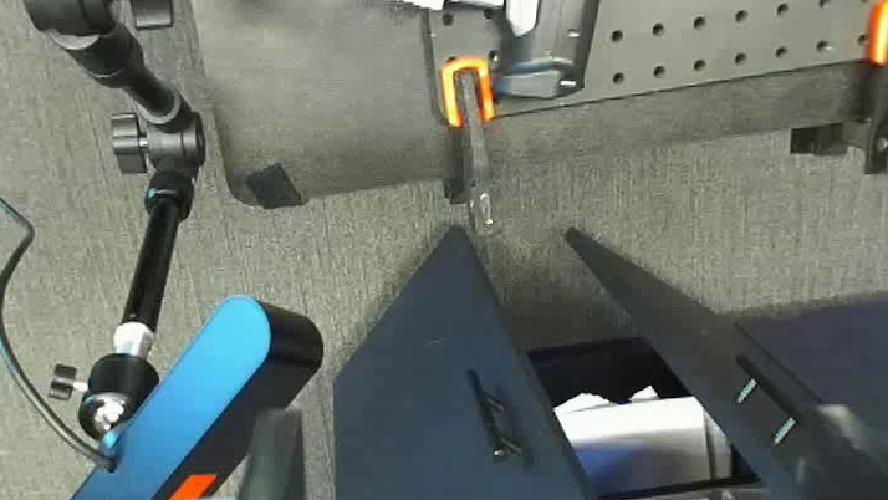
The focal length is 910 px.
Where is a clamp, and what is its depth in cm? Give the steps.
Position in the image: (468, 77)
Edges: (464, 57), (478, 234)
Apparent size = √((478 − 464)² + (234 − 57)²) = 178 px
Physical size ≈ 11.0 cm
Depth = focal length × physical size ÷ apparent size = 910 × 11.0 ÷ 178 = 56.2 cm
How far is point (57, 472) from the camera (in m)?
1.56
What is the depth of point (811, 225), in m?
1.45
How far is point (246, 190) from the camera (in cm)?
62.4
